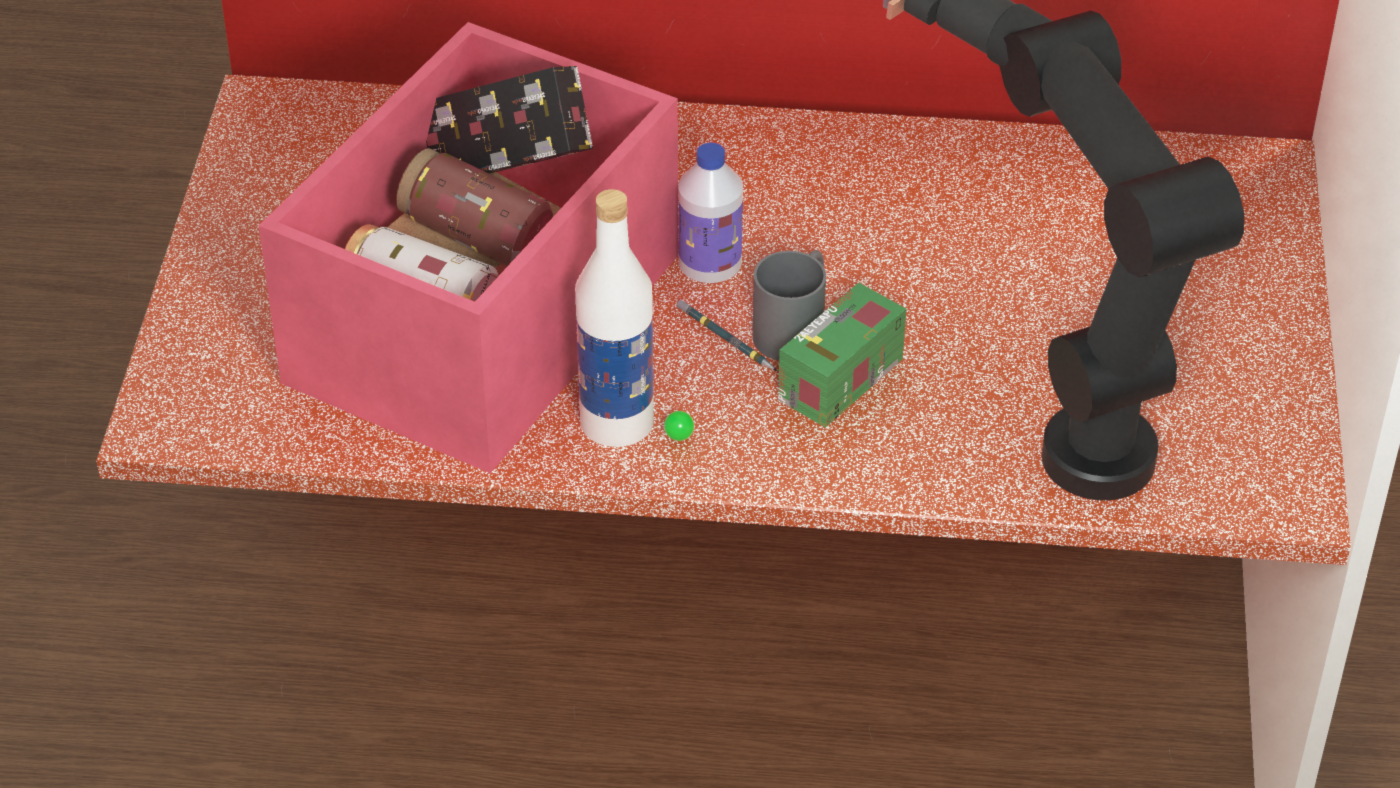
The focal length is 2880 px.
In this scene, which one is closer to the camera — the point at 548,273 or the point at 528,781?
the point at 548,273

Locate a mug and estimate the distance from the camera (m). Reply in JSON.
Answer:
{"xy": [786, 298], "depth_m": 2.979}

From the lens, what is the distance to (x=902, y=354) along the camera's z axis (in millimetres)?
3036

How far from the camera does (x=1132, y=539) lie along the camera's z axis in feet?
9.445

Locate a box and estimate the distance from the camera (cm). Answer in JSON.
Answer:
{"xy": [513, 121], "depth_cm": 301.0}

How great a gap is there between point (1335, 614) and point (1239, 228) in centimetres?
51.1

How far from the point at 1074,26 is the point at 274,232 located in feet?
2.752

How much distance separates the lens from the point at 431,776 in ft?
11.282

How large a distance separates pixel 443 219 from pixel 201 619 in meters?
0.868

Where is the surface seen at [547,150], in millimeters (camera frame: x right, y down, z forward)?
(-158, -252, 2990)

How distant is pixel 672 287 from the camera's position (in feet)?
10.243

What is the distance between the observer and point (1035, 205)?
10.563ft

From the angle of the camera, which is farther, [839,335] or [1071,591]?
[1071,591]

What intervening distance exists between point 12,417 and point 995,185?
1.424 metres

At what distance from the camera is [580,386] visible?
2.925 meters

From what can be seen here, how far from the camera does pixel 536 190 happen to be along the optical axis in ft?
10.466

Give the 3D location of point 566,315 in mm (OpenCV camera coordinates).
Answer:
(-137, -80, 2951)

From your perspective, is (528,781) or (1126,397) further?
(528,781)

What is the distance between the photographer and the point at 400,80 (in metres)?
3.443
